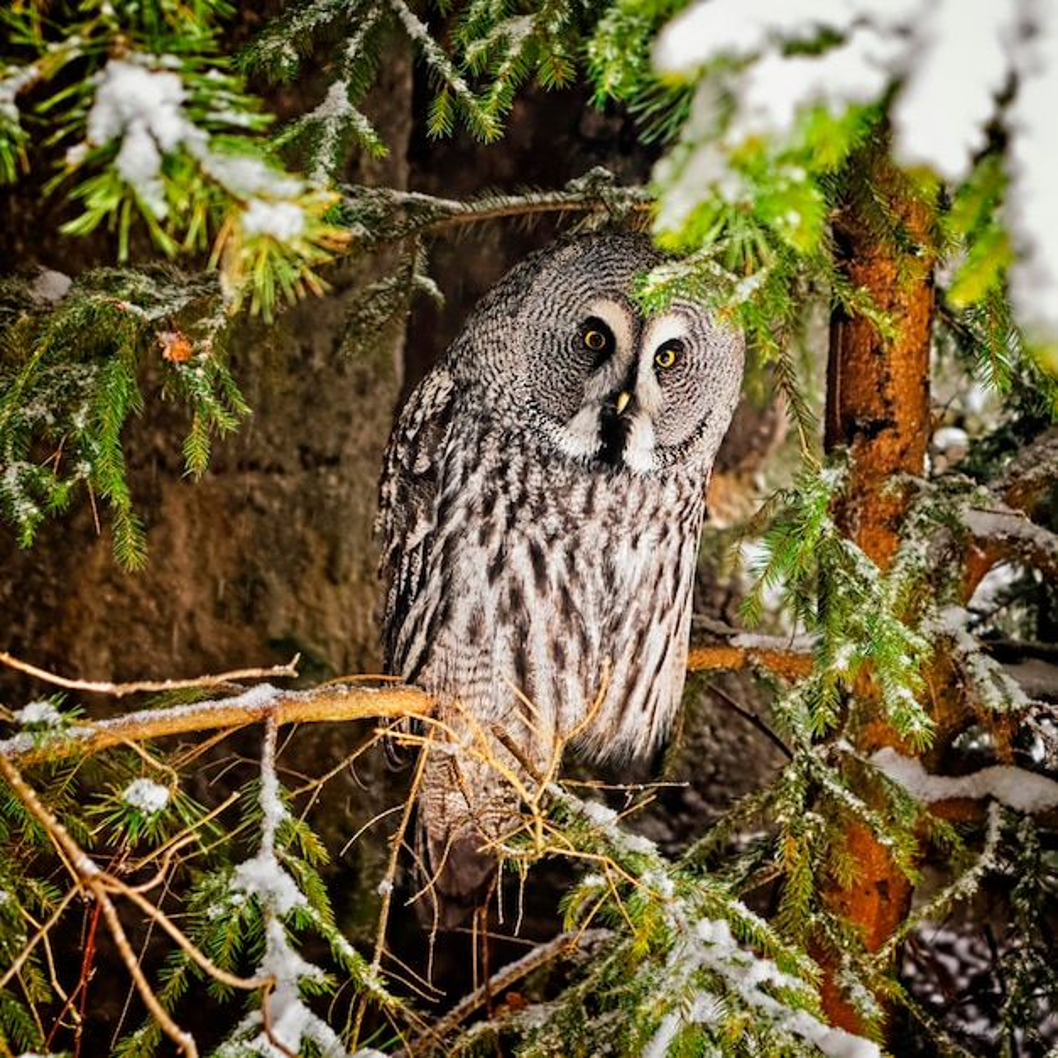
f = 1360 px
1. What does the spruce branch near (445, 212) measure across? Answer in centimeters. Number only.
2.2
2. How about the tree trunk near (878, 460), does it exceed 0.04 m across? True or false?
true
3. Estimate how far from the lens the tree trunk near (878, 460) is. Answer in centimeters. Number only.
122.0
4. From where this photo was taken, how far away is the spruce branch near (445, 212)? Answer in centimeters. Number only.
125.1
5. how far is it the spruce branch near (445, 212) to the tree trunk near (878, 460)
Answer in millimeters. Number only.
453
